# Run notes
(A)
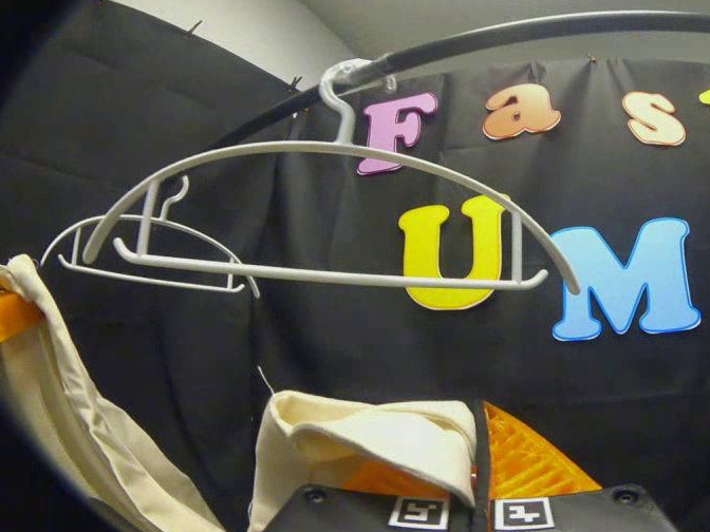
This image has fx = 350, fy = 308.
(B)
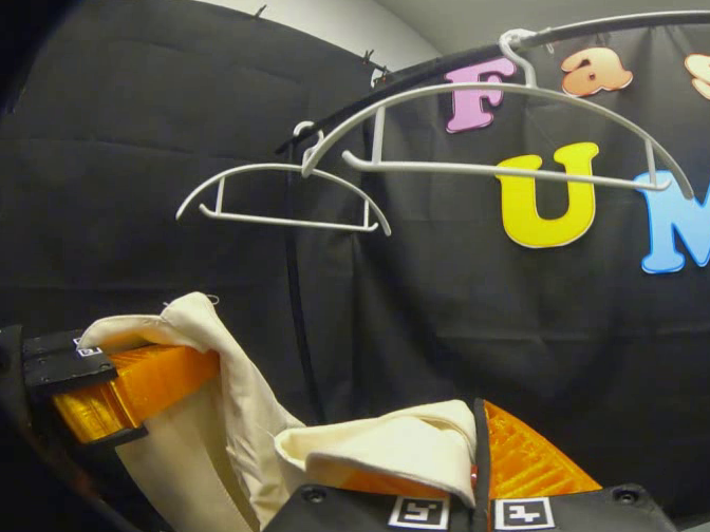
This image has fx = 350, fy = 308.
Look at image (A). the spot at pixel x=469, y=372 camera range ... 69.0 centimeters
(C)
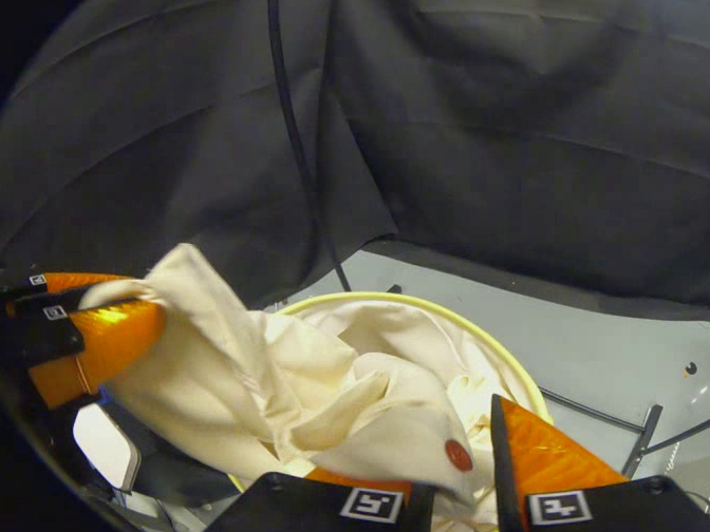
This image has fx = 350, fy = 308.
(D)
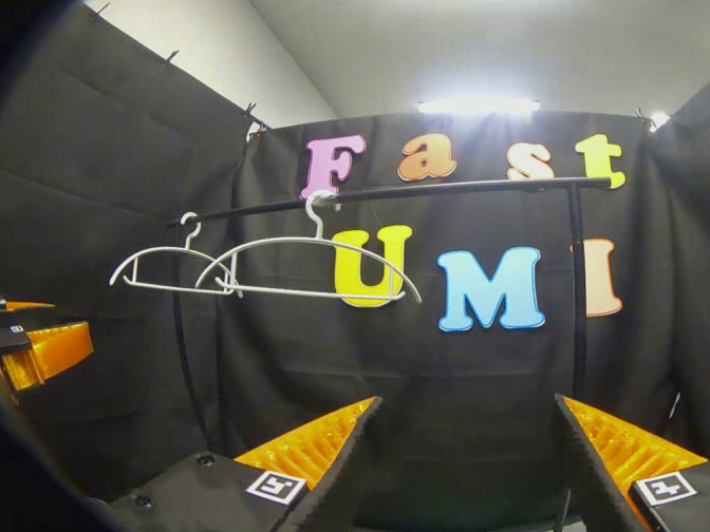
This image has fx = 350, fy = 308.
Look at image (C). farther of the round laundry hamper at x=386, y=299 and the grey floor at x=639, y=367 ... The grey floor
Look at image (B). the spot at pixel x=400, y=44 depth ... 209.7 centimeters
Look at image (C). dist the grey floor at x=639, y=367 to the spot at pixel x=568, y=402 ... 25.0 centimeters
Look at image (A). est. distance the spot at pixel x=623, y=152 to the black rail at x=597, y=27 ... 71.7 centimeters
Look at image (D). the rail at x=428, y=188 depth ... 47.9 centimeters
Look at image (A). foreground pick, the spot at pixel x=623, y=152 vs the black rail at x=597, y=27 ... The black rail at x=597, y=27
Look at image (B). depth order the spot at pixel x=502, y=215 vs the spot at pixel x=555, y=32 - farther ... The spot at pixel x=502, y=215
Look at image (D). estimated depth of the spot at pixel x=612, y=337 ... 82.9 centimeters
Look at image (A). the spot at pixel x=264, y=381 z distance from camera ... 91.3 centimeters
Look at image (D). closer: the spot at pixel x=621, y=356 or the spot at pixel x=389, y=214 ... The spot at pixel x=621, y=356
